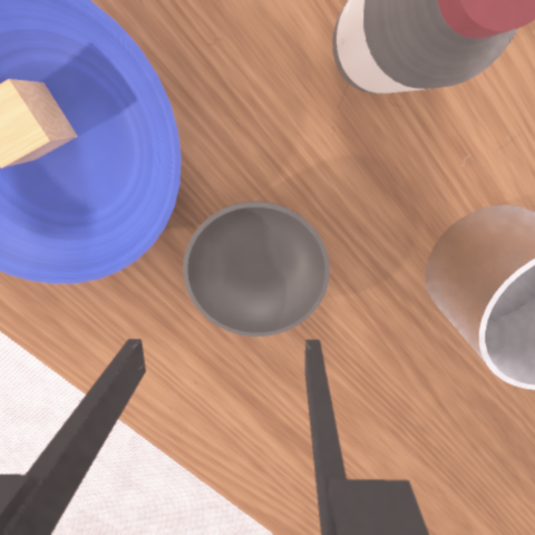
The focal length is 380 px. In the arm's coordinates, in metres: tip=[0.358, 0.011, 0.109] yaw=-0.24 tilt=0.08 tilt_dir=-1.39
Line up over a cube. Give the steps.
Cube: pixel (18, 122)
Where the gripper would land: (244, 235)
Error right in the image ≈ -0.113 m
Error up in the image ≈ 0.075 m
Image right, in the arm's axes = (cos(yaw), sin(yaw)) = (cos(-0.24), sin(-0.24)) = (0.971, -0.238)
Image up, in the arm's axes = (-sin(yaw), cos(yaw)) = (0.238, 0.971)
Move = error right × image right + error up × image up = -0.113 × (0.971, -0.238) + 0.075 × (0.238, 0.971) = (-0.092, 0.100) m
New position = tip + move = (0.358, 0.011) + (-0.092, 0.100) = (0.266, 0.111) m
Distance to move = √((-0.092)² + 0.100²) = 0.136 m
Already lined up (within 0.02 m)? 0.136 ≥ 0.02, so no
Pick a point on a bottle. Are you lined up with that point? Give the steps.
Bottle: pixel (425, 40)
Where the gripper would land: (244, 235)
Error right in the image ≈ 0.069 m
Error up in the image ≈ 0.099 m
Image right, in the arm's axes = (cos(yaw), sin(yaw)) = (cos(-0.24), sin(-0.24)) = (0.971, -0.238)
Image up, in the arm's axes = (-sin(yaw), cos(yaw)) = (0.238, 0.971)
Move = error right × image right + error up × image up = 0.069 × (0.971, -0.238) + 0.099 × (0.238, 0.971) = (0.091, 0.080) m
New position = tip + move = (0.358, 0.011) + (0.091, 0.080) = (0.449, 0.091) m
Distance to move = √(0.091² + 0.080²) = 0.121 m
Lined up (within 0.02 m)? 0.121 ≥ 0.02, so no
